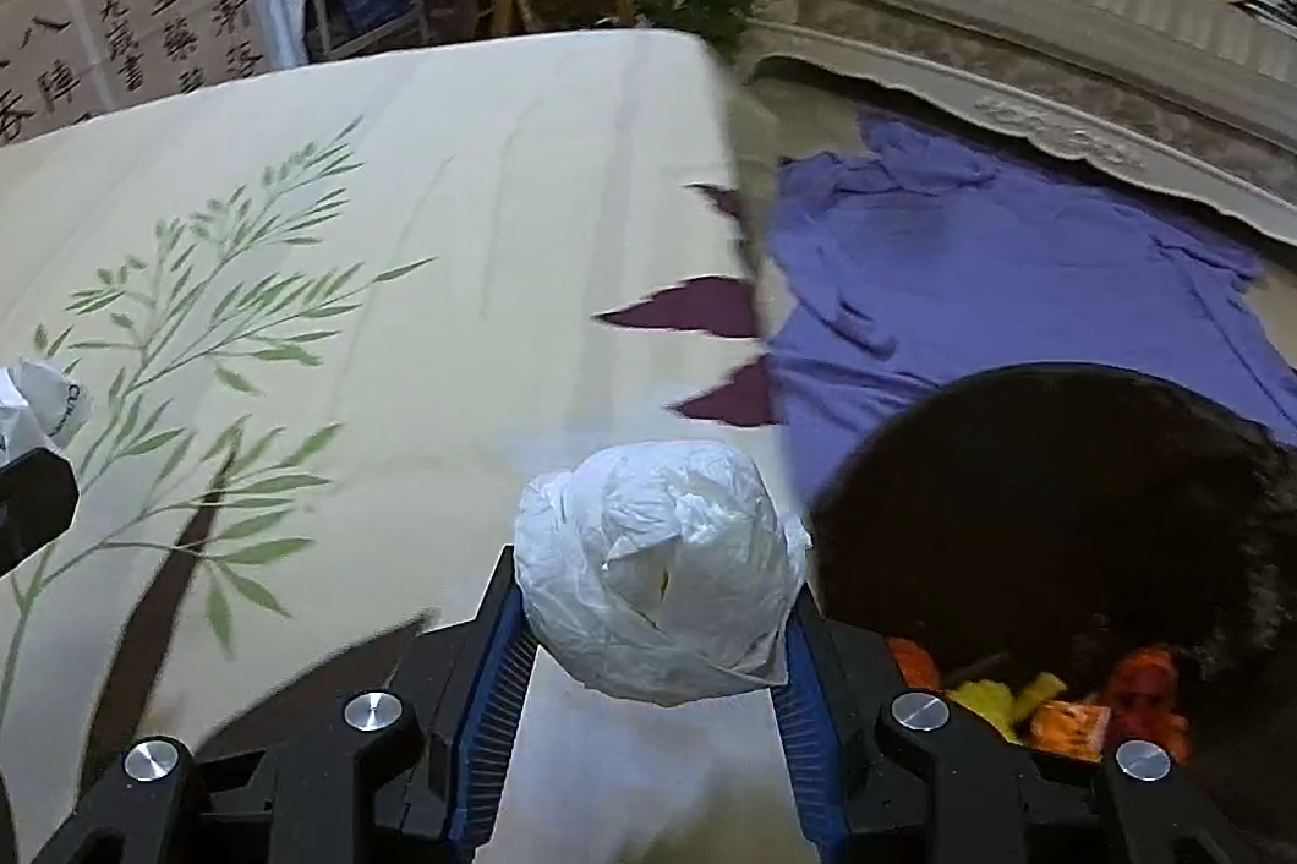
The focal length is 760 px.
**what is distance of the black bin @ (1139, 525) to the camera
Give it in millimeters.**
About 315 millimeters.

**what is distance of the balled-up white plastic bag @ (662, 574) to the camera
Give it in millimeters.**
About 95 millimeters.

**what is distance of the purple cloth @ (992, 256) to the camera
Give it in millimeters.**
About 1261 millimeters.

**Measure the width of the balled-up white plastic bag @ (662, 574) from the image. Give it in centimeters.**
3.8 centimeters wide.

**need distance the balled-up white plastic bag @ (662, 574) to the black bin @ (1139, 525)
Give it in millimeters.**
Roughly 330 millimeters in a straight line.

